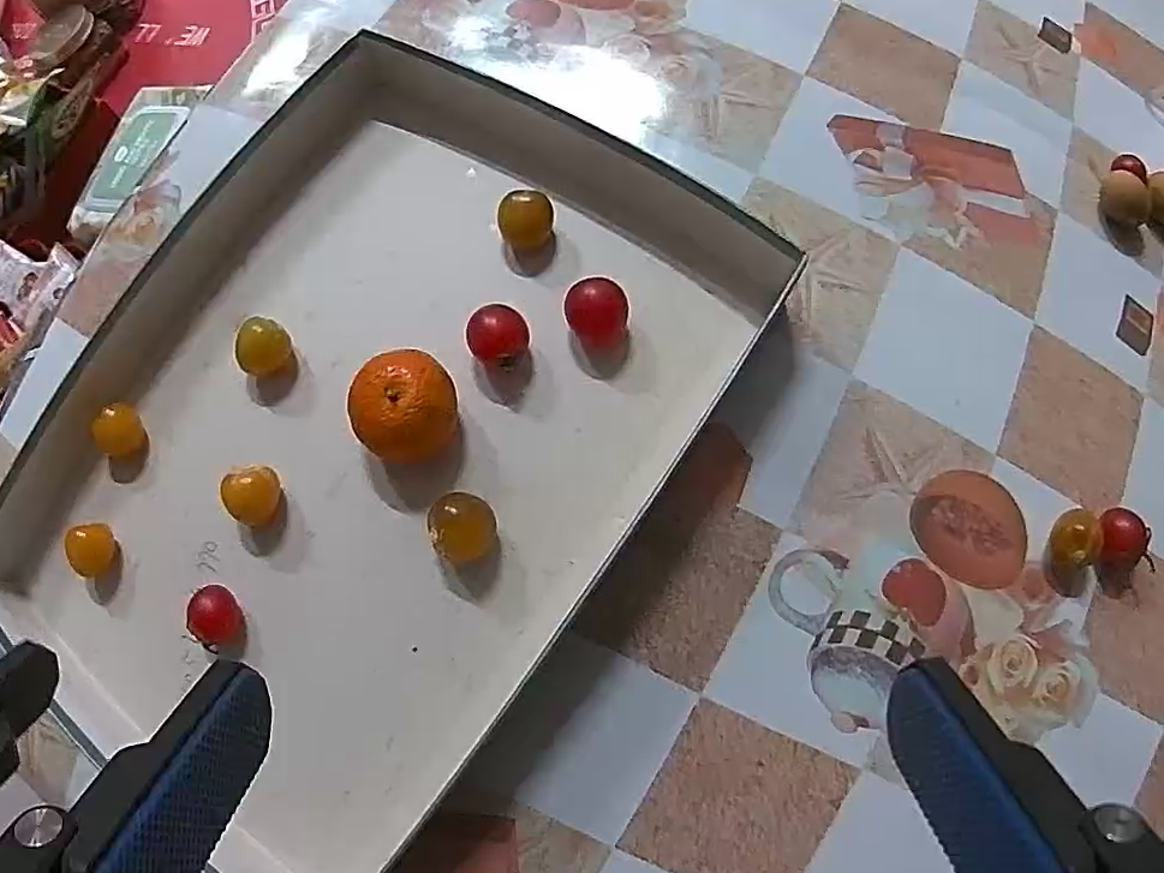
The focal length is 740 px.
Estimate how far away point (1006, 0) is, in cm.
30.0
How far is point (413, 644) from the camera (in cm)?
24.3
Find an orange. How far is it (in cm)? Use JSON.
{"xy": [404, 410], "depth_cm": 22.9}
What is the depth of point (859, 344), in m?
0.26
